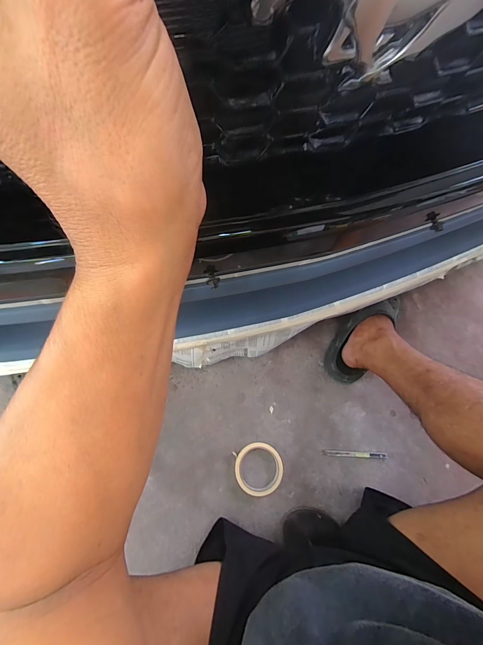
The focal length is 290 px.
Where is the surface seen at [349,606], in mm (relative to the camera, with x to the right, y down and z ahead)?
(111, 290, 300)

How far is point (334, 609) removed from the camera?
0.304 metres

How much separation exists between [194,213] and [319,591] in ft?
1.360

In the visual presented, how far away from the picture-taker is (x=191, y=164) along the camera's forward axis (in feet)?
0.299

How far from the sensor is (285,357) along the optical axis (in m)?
0.694

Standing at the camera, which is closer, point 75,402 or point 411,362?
point 75,402

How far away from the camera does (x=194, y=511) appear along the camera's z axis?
0.584 m

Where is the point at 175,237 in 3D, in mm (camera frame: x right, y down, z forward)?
(-23, -30, 104)

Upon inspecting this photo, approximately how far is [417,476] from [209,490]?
43.9cm

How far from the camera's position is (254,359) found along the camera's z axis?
68.5cm

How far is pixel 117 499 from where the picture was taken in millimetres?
164

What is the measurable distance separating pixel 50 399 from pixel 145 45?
0.131 metres

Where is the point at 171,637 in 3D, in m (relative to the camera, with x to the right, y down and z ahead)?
(-0.083, 0.370, 0.346)

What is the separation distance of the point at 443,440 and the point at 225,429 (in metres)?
0.394

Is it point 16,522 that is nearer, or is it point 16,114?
point 16,114

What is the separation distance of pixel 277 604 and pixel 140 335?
0.357 m

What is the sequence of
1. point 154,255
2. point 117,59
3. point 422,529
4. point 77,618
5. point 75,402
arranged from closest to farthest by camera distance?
point 117,59
point 154,255
point 75,402
point 77,618
point 422,529

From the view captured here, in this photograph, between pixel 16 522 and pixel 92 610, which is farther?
pixel 92 610

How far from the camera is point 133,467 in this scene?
16.3 cm

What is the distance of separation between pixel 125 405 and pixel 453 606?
1.060 feet

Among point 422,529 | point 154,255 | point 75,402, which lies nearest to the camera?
point 154,255

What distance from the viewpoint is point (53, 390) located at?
0.127m

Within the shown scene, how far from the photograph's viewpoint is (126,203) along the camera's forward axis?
0.086 meters
